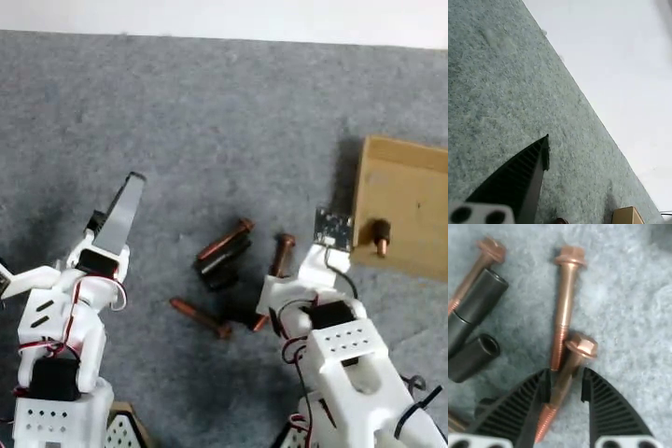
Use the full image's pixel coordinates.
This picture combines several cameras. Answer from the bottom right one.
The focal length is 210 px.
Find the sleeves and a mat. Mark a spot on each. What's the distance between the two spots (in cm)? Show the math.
Sleeves: at (471, 358), depth ≈ 12.9 cm
Mat: at (654, 317), depth ≈ 11.8 cm
Difference across the image ≈ 11.0 cm
Depth difference = 12.9 - 11.8 = 1.1 cm
Total distance = √(difference across the image² + depth difference²) = √(11.0² + 1.1²) = 11.1 cm
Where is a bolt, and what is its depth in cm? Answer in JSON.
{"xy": [580, 346], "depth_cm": 11.7}
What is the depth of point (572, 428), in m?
0.13
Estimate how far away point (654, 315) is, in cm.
11.8
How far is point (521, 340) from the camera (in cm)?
13.8
